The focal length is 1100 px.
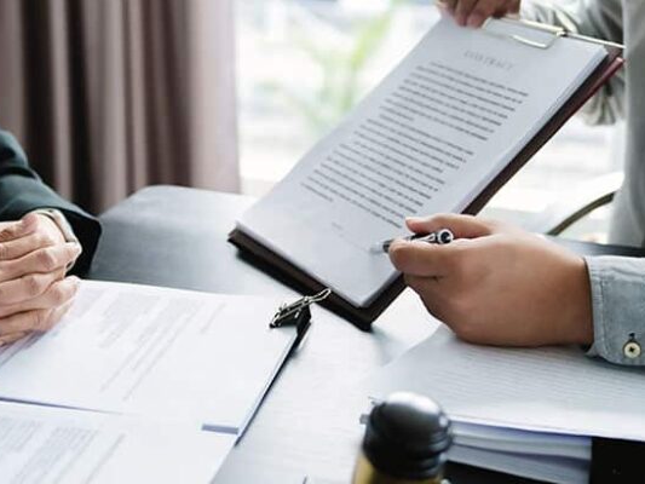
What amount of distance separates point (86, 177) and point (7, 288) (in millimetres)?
1552

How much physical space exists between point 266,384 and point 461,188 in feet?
1.06

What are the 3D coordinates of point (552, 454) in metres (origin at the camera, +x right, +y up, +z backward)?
(0.17, -0.15, -0.81)

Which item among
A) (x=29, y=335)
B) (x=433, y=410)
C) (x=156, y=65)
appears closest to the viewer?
(x=433, y=410)

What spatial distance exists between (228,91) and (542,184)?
0.95 meters

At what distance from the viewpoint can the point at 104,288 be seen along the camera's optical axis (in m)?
1.09

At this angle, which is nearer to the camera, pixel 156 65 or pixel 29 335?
pixel 29 335

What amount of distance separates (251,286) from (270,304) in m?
0.09

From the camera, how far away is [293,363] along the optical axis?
0.98 m

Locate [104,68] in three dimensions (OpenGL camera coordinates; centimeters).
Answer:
(-47, 37, -233)

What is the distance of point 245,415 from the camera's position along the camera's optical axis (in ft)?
2.78

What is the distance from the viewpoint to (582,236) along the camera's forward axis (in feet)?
8.90

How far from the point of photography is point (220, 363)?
3.08ft

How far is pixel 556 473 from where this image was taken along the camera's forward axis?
2.67ft

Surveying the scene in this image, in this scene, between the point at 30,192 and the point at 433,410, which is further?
the point at 30,192

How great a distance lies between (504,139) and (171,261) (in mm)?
385

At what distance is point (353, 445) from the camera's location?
83 centimetres

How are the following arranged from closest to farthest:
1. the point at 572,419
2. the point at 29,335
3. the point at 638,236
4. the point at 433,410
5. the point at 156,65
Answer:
the point at 433,410
the point at 572,419
the point at 29,335
the point at 638,236
the point at 156,65

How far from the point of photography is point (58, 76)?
2332mm

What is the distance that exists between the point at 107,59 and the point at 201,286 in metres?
1.29

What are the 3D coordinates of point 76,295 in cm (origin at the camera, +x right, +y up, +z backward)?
(-24, -5, -107)

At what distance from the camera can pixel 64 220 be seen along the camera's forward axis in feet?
3.93
